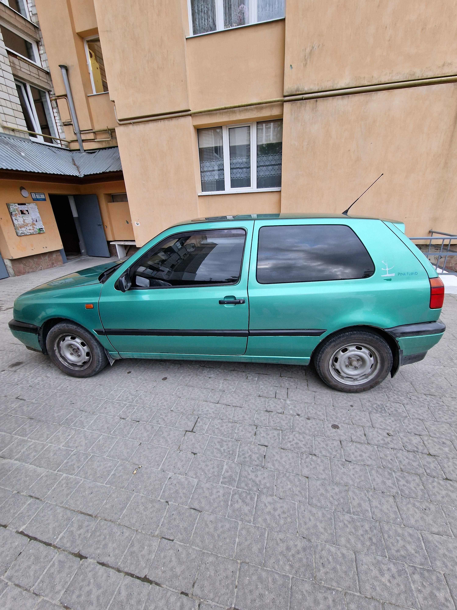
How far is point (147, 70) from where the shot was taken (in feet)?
20.3

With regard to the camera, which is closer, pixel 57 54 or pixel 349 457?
pixel 349 457

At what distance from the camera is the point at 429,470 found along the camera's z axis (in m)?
1.89

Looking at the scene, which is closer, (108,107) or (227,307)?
(227,307)

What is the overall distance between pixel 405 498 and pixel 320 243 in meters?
2.00

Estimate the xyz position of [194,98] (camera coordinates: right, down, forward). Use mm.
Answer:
(-798, -4911, 6234)

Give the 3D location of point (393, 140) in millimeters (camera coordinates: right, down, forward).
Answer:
(3506, -3497, 5578)

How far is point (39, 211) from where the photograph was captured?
8.47 meters

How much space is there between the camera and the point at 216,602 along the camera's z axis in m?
1.33

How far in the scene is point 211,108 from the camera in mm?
6105

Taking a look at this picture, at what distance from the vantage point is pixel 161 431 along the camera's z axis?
2303 millimetres

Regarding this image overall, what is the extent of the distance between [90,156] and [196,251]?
9033 millimetres

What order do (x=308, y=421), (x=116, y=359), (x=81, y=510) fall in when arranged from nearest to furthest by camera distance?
(x=81, y=510)
(x=308, y=421)
(x=116, y=359)

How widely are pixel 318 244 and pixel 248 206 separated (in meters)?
4.71

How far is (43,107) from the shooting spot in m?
9.48

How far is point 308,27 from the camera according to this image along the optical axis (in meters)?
5.26

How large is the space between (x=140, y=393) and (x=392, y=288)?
2.67 m

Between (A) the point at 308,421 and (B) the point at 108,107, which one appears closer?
(A) the point at 308,421

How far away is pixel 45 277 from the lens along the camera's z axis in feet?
25.8

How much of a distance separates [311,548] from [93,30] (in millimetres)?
13142

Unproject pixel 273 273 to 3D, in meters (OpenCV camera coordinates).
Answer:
(0.43, -0.30, 2.47)

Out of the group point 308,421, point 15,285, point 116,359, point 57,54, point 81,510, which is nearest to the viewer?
point 81,510

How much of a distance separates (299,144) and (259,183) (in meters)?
1.20
